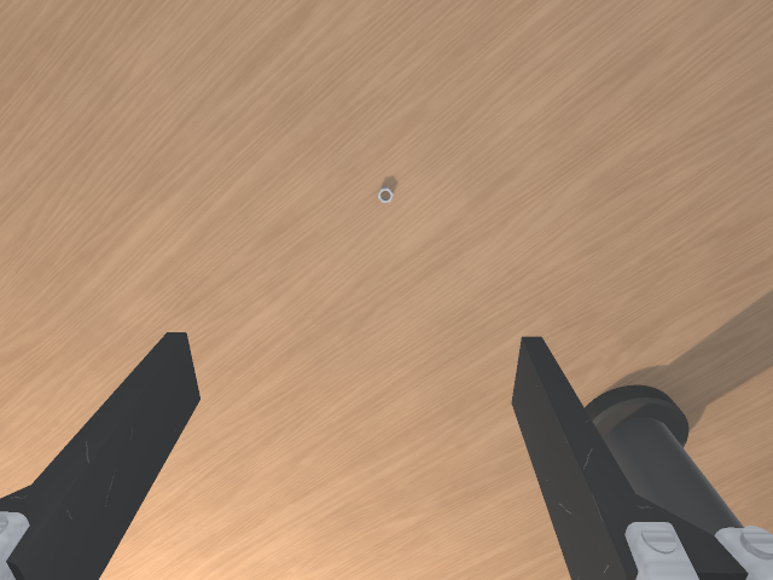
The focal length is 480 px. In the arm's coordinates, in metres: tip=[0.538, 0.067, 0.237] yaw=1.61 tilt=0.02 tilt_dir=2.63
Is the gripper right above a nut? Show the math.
Nut: at (387, 199)
Where the gripper would land: (374, 188)
Gap right in the image ≈ 0.009 m
Gap up in the image ≈ -0.006 m
Image right, in the arm's axes = (cos(yaw), sin(yaw)) = (cos(1.61), sin(1.61)) = (-0.039, 0.999)
Image up, in the arm's axes = (-sin(yaw), cos(yaw)) = (-0.999, -0.039)
Move = gap right × image right + gap up × image up = 0.009 × (-0.039, 0.999) + (-0.006) × (-0.999, -0.039) = (0.006, 0.009) m
Goal = tip + move = (0.538, 0.067) + (0.006, 0.009) = (0.544, 0.076) m
Length of the move = √(0.006² + 0.009²) = 0.011 m
Lined up (within 0.02 m)? 0.011 < 0.02, so yes
